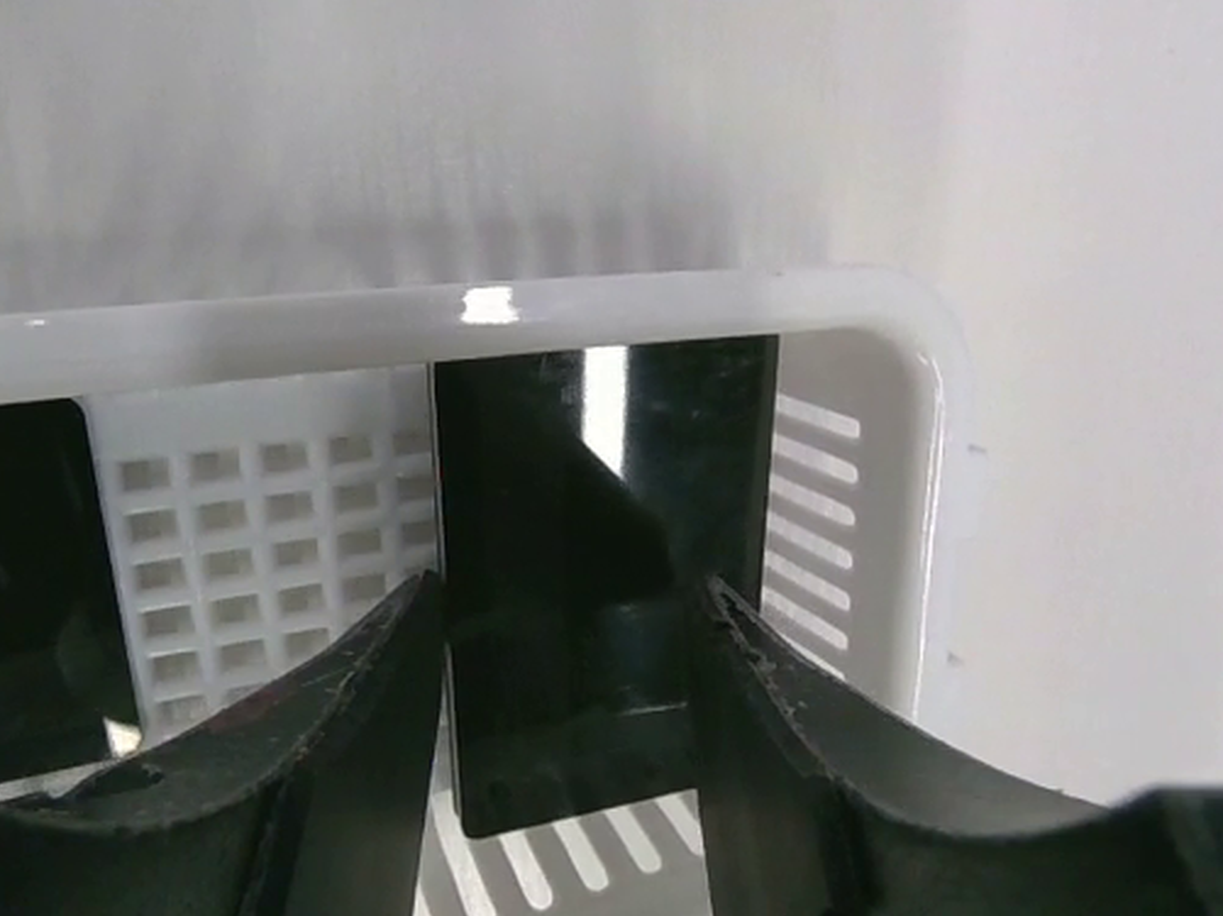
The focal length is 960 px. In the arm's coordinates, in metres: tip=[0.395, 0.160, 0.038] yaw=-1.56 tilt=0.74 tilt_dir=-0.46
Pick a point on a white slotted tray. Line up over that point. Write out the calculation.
White slotted tray: pixel (267, 504)
Spot straight below the gripper: (552, 582)
Gap right in the picture ≈ -0.043 m
Gap up in the picture ≈ 0.014 m
Picture right, in the arm's axes = (cos(yaw), sin(yaw)) = (cos(-1.56), sin(-1.56)) = (0.011, -1.000)
Picture up, in the arm's axes = (-sin(yaw), cos(yaw)) = (1.000, 0.011)
Move = gap right × picture right + gap up × picture up = -0.043 × (0.011, -1.000) + 0.014 × (1.000, 0.011) = (0.014, 0.043) m
Target = tip + move = (0.395, 0.160) + (0.014, 0.043) = (0.409, 0.203) m
Distance to move = √(0.014² + 0.043²) = 0.045 m
Lined up before moving (within 0.02 m)? 0.045 ≥ 0.02, so no
